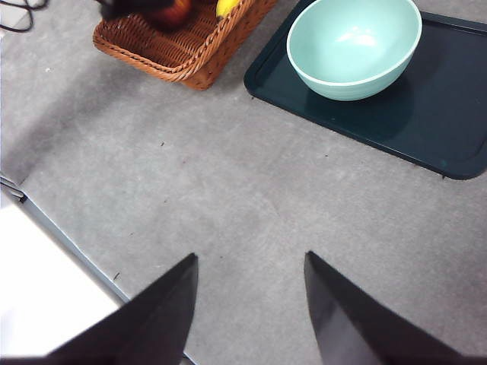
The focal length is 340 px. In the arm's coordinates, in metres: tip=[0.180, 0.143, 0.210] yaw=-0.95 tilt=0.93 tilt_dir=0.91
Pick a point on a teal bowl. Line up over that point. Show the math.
Teal bowl: at (351, 47)
Spot straight below the gripper: (331, 325)
Error right in the picture ≈ 0.055 m
Error up in the picture ≈ 0.277 m
Picture right, in the arm's axes = (cos(yaw), sin(yaw)) = (cos(-0.95), sin(-0.95)) = (0.582, -0.813)
Picture up, in the arm's axes = (-sin(yaw), cos(yaw)) = (0.813, 0.582)
Move = error right × picture right + error up × picture up = 0.055 × (0.582, -0.813) + 0.277 × (0.813, 0.582) = (0.257, 0.116) m
Target = tip + move = (0.180, 0.143) + (0.257, 0.116) = (0.437, 0.259) m
Distance to move = √(0.257² + 0.116²) = 0.282 m
Lined up before the move (within 0.02 m)? 0.282 ≥ 0.02, so no
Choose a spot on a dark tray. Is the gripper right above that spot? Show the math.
Dark tray: at (427, 119)
Spot straight below the gripper: (331, 325)
Error right in the picture ≈ 0.109 m
Error up in the picture ≈ 0.173 m
Picture right, in the arm's axes = (cos(yaw), sin(yaw)) = (cos(-0.95), sin(-0.95)) = (0.582, -0.813)
Picture up, in the arm's axes = (-sin(yaw), cos(yaw)) = (0.813, 0.582)
Move = error right × picture right + error up × picture up = 0.109 × (0.582, -0.813) + 0.173 × (0.813, 0.582) = (0.204, 0.012) m
Target = tip + move = (0.180, 0.143) + (0.204, 0.012) = (0.384, 0.155) m
Distance to move = √(0.204² + 0.012²) = 0.204 m
Lined up (within 0.02 m)? 0.204 ≥ 0.02, so no
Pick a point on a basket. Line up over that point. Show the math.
Basket: at (203, 58)
Spot straight below the gripper: (331, 325)
Error right in the picture ≈ -0.095 m
Error up in the picture ≈ 0.259 m
Picture right, in the arm's axes = (cos(yaw), sin(yaw)) = (cos(-0.95), sin(-0.95)) = (0.582, -0.813)
Picture up, in the arm's axes = (-sin(yaw), cos(yaw)) = (0.813, 0.582)
Move = error right × picture right + error up × picture up = -0.095 × (0.582, -0.813) + 0.259 × (0.813, 0.582) = (0.155, 0.228) m
Target = tip + move = (0.180, 0.143) + (0.155, 0.228) = (0.335, 0.371) m
Distance to move = √(0.155² + 0.228²) = 0.276 m
Lined up before the move (within 0.02 m)? 0.276 ≥ 0.02, so no
